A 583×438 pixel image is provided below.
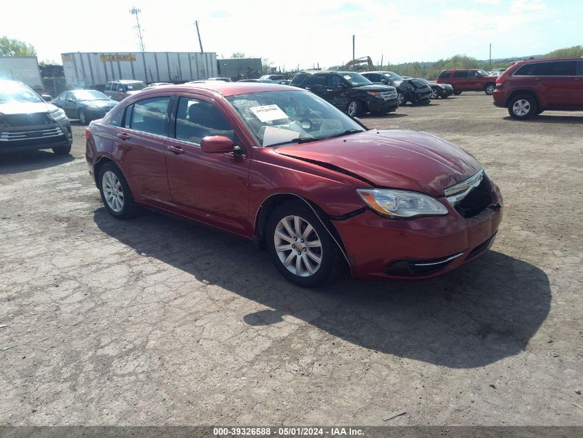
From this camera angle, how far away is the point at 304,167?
3658 mm

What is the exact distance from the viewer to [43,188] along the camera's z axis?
7.75 meters

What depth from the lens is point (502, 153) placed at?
29.2 feet

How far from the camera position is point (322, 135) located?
4394 mm

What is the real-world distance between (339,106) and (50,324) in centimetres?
1524

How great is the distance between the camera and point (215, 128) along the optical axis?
14.4 feet

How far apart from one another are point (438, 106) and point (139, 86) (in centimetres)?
1499

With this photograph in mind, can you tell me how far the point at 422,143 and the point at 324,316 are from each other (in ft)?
6.04

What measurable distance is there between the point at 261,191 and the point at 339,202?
793mm

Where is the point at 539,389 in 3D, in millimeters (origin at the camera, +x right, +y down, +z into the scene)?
(1382, 950, 2540)

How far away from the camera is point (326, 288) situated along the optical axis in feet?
12.6

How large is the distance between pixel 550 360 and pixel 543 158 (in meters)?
6.59

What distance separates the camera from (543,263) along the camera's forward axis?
4.09 m

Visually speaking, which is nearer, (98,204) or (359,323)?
(359,323)

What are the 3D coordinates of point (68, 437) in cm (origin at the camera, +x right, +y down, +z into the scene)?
(-116, 114, 238)

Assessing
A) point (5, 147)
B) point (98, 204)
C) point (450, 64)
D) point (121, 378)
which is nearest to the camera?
point (121, 378)

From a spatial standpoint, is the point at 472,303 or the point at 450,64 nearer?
the point at 472,303

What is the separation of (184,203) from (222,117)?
1013 mm

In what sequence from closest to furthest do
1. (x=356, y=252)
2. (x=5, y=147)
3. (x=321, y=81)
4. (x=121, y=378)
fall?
(x=121, y=378) → (x=356, y=252) → (x=5, y=147) → (x=321, y=81)

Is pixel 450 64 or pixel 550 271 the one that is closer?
pixel 550 271

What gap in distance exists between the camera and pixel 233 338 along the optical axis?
10.5 ft

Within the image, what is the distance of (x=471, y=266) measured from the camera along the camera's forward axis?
412 centimetres

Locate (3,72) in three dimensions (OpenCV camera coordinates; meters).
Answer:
(-17.97, -9.15, 28.53)
